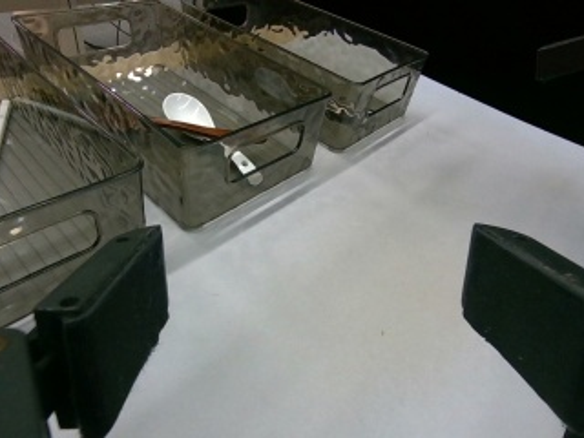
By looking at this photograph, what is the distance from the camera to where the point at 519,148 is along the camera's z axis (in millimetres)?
489

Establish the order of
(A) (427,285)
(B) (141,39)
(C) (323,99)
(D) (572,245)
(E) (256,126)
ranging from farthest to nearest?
(B) (141,39), (D) (572,245), (C) (323,99), (A) (427,285), (E) (256,126)

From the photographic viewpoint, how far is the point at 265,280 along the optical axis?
0.915 ft

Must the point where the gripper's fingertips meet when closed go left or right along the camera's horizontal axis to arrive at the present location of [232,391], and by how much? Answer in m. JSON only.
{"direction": "left", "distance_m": 0.040}

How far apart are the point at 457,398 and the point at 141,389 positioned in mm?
183

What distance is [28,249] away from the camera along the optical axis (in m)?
0.260

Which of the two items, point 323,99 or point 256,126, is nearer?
point 256,126

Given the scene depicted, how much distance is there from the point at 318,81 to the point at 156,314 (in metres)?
0.332

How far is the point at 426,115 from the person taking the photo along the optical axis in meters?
0.509

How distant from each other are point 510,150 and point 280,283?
1.184 ft

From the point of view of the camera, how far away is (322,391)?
0.228 metres

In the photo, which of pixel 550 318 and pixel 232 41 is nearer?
pixel 550 318

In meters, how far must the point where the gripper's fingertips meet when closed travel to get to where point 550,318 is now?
0.059

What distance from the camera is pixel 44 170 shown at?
0.318m

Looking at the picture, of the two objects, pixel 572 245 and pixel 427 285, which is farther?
pixel 572 245

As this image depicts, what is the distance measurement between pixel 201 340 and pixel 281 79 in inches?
9.63

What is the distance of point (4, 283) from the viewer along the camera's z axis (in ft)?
0.785

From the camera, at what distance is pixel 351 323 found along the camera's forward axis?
26.5 cm

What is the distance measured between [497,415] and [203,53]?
420 millimetres

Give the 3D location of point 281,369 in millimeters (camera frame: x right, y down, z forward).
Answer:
(-6, 89, 233)

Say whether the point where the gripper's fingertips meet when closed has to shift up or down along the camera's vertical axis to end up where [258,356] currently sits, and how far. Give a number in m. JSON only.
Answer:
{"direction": "down", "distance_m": 0.075}

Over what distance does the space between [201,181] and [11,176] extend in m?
0.164

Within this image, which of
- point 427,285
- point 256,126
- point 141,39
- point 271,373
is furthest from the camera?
point 141,39

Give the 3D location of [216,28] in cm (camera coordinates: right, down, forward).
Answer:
(-8.4, -21.0, 43.4)

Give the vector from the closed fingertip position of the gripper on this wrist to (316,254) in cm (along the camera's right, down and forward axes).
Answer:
(1.1, 2.0, 19.1)

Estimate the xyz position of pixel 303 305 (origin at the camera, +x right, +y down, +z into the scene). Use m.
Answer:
(0.008, 0.059, 0.268)

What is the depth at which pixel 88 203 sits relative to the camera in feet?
0.693
